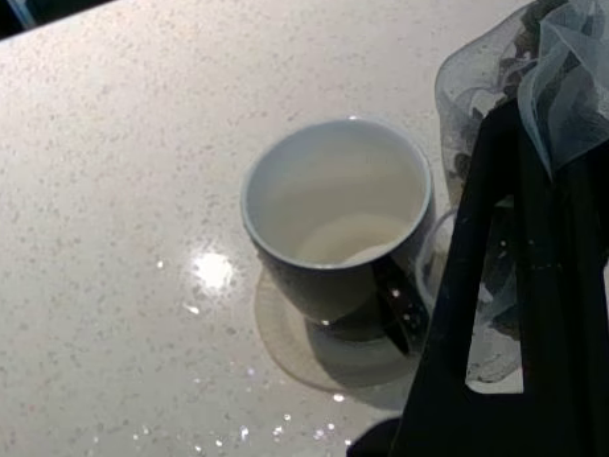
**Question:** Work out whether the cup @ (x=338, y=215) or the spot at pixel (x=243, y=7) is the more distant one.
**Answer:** The spot at pixel (x=243, y=7).

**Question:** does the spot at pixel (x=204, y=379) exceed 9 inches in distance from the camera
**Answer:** Yes.

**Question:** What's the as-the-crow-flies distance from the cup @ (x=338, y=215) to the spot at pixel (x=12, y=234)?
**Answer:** 22.2 centimeters.

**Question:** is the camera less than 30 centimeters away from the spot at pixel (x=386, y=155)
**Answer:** No.

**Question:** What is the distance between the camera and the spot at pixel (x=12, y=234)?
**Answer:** 55.8 centimeters.

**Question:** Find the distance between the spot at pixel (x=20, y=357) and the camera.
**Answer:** 50.7 centimeters.

